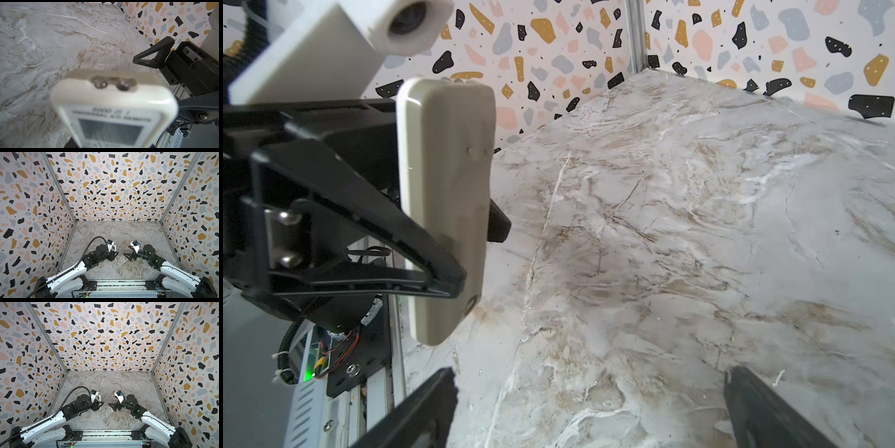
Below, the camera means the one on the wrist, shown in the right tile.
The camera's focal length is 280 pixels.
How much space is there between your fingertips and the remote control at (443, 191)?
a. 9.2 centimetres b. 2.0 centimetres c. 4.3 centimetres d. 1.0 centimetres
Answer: a.
